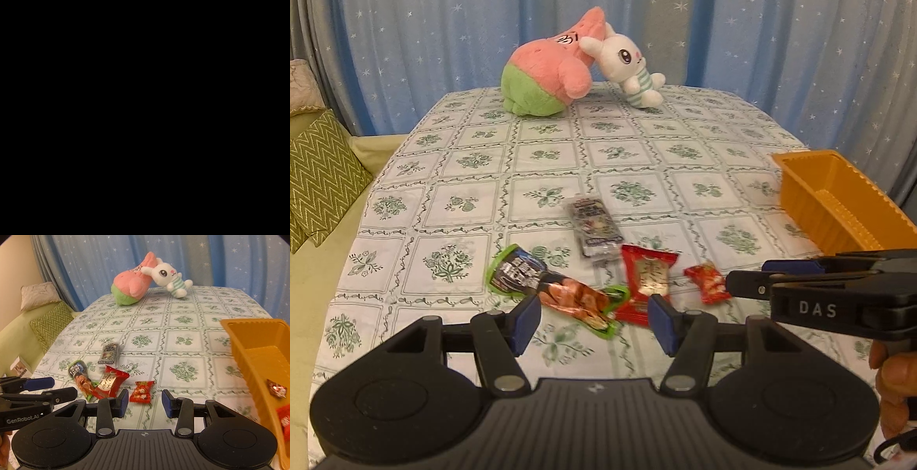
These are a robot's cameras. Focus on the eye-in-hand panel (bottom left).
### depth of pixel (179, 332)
~0.311 meters

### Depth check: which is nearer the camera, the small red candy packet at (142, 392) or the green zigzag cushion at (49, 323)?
The small red candy packet

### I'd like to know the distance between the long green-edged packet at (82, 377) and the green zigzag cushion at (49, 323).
~1.029 meters

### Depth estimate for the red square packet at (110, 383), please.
~0.213 meters

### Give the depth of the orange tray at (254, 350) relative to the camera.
~0.225 meters

